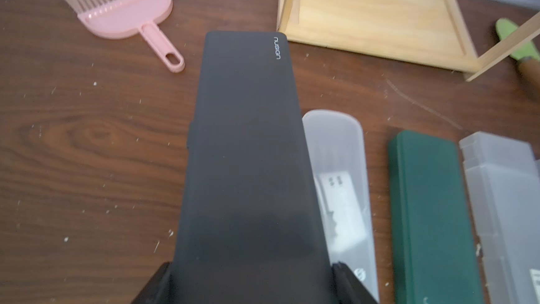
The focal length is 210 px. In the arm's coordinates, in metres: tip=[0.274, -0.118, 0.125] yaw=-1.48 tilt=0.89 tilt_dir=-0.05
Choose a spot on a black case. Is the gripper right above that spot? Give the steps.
Black case: at (244, 155)
Spot straight below the gripper: (259, 264)
Error right in the image ≈ -0.008 m
Error up in the image ≈ 0.047 m
Image right, in the arm's axes = (cos(yaw), sin(yaw)) = (cos(-1.48), sin(-1.48)) = (0.091, -0.996)
Image up, in the arm's axes = (-sin(yaw), cos(yaw)) = (0.996, 0.091)
Move = error right × image right + error up × image up = -0.008 × (0.091, -0.996) + 0.047 × (0.996, 0.091) = (0.046, 0.012) m
Target = tip + move = (0.274, -0.118) + (0.046, 0.012) = (0.320, -0.106) m
Distance to move = √(0.046² + 0.012²) = 0.048 m
Lined up (within 0.02 m)? 0.048 ≥ 0.02, so no
